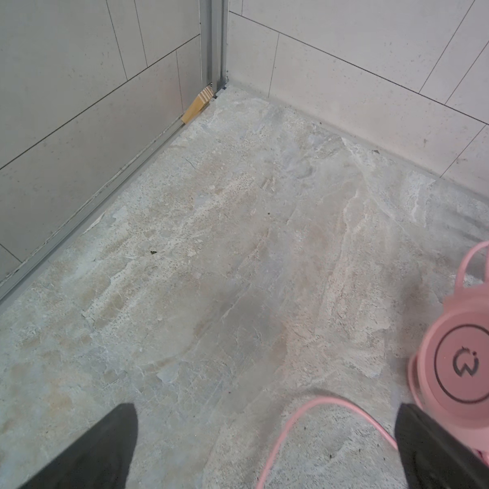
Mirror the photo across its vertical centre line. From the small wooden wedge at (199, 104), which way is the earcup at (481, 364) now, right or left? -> Left.
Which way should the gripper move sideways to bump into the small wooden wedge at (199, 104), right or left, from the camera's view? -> Left.
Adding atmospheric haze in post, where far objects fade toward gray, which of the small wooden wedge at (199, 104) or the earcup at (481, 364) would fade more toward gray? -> The small wooden wedge.
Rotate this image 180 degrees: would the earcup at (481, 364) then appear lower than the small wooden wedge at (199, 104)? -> No.
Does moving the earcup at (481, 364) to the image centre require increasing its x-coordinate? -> No.
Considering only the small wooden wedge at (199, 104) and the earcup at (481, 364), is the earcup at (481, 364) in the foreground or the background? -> The foreground.
